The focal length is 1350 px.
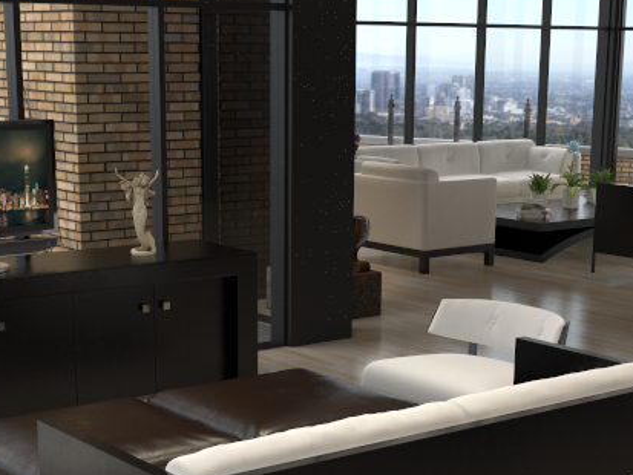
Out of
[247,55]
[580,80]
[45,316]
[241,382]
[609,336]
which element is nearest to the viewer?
[241,382]

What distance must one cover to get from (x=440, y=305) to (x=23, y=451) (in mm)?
2397

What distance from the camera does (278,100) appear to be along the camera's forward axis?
8.22m

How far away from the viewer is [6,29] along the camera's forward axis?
7125 mm

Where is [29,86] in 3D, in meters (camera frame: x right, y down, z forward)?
(-1.50, -0.78, 7.24)

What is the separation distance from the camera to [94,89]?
7465mm

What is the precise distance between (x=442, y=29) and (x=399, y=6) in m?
0.63

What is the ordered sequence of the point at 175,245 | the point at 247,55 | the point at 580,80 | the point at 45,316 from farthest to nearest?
the point at 580,80
the point at 247,55
the point at 175,245
the point at 45,316

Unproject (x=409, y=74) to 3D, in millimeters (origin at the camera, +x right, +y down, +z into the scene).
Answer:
(953, -1641, 14076)

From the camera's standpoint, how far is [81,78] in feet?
24.3

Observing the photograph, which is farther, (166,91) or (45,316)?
(166,91)

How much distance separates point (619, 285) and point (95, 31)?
5053mm

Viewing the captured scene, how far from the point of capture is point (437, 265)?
38.1 ft

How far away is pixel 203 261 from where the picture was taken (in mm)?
7068

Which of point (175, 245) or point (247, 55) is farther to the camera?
point (247, 55)

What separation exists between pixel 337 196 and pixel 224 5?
4.52ft

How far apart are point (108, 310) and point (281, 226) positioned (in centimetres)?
173

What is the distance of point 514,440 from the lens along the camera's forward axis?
13.1ft

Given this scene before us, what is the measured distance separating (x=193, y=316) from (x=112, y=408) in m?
2.12

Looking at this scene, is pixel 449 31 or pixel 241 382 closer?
pixel 241 382

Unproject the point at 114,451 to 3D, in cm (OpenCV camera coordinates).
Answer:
(-55, 58, 361)

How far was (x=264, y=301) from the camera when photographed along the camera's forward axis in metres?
8.32

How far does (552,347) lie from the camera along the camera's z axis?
16.3 ft
